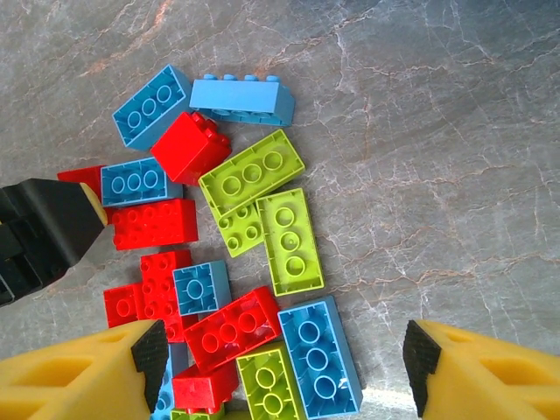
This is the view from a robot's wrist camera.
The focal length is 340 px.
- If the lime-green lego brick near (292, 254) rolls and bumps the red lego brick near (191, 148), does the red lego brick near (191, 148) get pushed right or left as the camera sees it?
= left
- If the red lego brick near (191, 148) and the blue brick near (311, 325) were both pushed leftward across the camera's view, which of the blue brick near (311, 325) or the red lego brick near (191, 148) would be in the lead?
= the red lego brick
